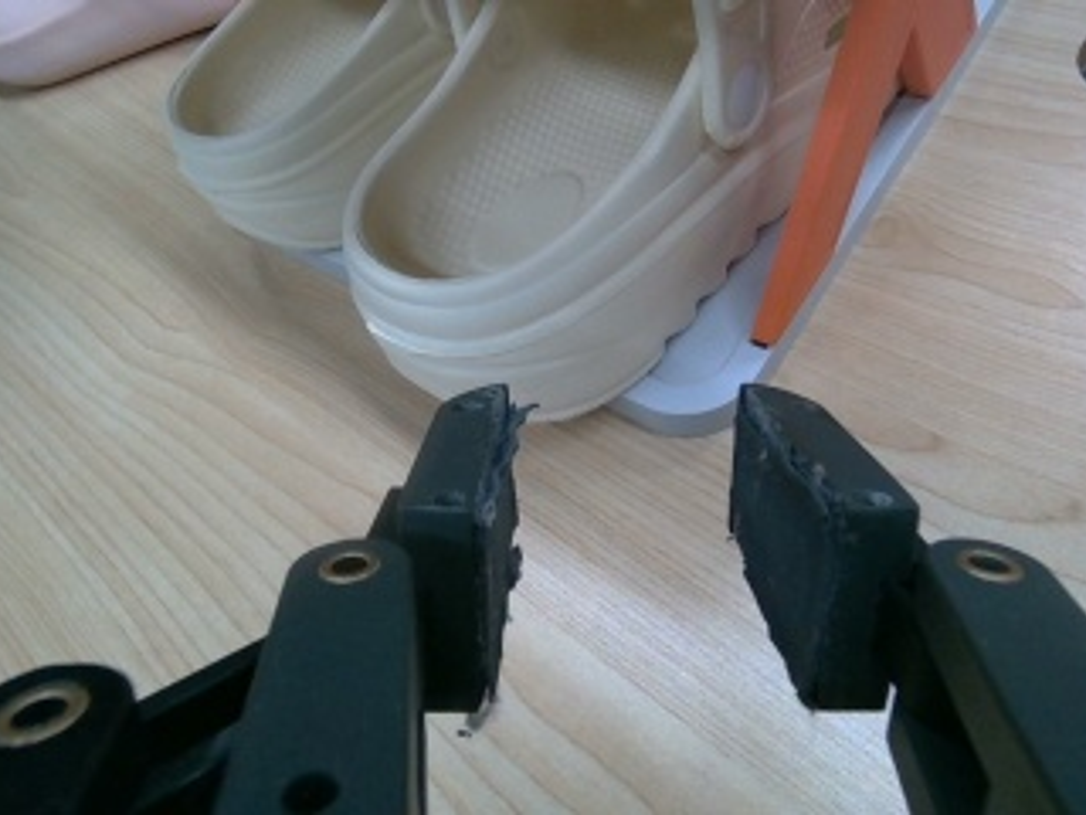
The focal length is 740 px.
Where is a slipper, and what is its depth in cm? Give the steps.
Location: (578, 178)
Edges: (453, 64), (729, 262)
Apparent span = sqrt((729 - 453)^2 + (262 - 64)^2) = 340 px
True span ≈ 9.3 cm
Depth = focal length * true span / apparent span = 740 * 9.3 / 340 = 20.2 cm
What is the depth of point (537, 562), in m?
0.198
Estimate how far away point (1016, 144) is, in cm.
23.2
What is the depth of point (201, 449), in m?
0.246
